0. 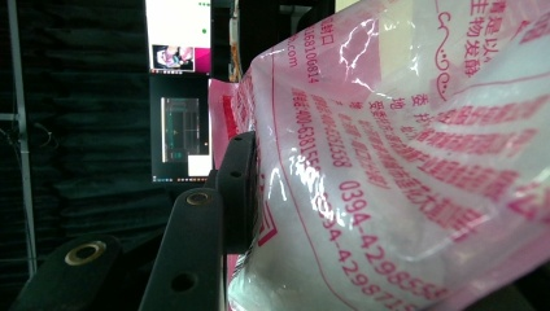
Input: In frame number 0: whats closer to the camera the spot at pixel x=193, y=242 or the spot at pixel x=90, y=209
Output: The spot at pixel x=193, y=242
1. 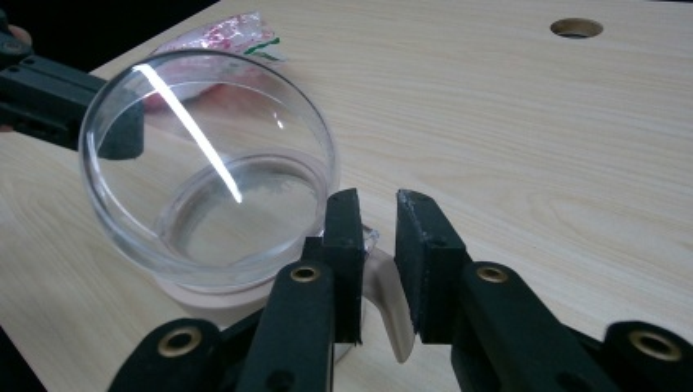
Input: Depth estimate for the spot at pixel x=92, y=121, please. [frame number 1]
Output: About 0.11 metres
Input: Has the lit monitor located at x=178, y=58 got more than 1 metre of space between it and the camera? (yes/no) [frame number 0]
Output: Yes
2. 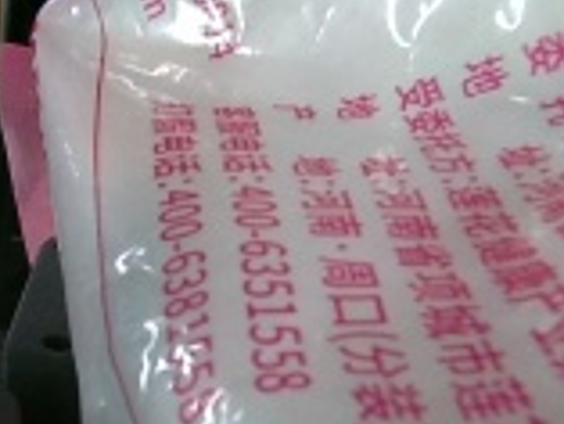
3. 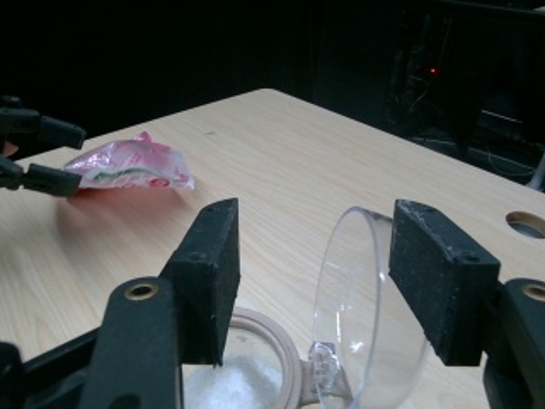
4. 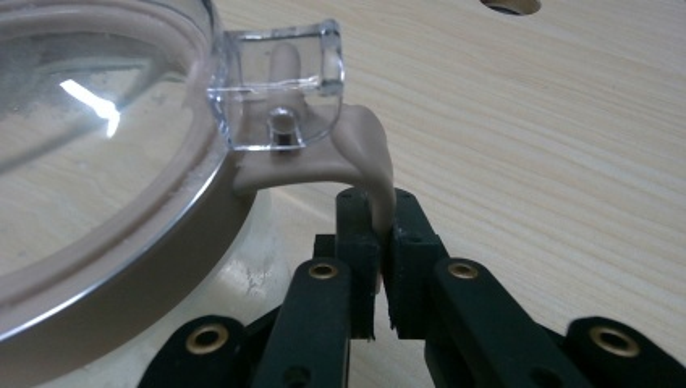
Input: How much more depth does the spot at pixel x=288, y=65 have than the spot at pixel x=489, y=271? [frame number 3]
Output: About 1.55 metres
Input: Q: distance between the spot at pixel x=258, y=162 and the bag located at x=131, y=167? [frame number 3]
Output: About 0.17 metres
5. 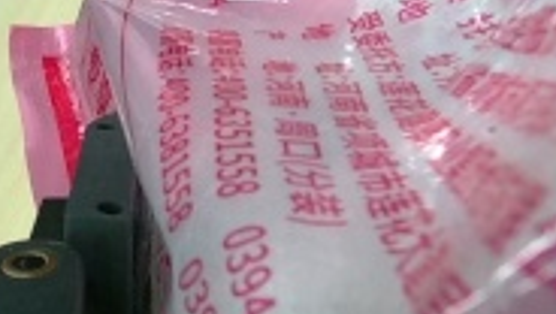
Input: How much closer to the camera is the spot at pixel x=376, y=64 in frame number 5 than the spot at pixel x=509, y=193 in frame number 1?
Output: 0.15 metres
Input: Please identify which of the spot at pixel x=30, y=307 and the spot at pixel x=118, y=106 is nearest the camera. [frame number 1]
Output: The spot at pixel x=118, y=106
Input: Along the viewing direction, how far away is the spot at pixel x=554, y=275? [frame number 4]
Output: About 0.14 metres
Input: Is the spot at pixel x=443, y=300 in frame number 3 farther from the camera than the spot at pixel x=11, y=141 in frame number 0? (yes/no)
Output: No
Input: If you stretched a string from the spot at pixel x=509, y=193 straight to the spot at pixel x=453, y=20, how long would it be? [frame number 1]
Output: About 0.28 metres
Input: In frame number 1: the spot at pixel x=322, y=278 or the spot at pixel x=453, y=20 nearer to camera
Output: The spot at pixel x=322, y=278
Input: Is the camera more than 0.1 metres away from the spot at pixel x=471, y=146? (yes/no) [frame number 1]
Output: Yes
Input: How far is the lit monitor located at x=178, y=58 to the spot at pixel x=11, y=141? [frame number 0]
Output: About 1.16 metres
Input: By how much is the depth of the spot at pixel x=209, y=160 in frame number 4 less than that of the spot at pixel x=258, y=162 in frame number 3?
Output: 0.45 metres
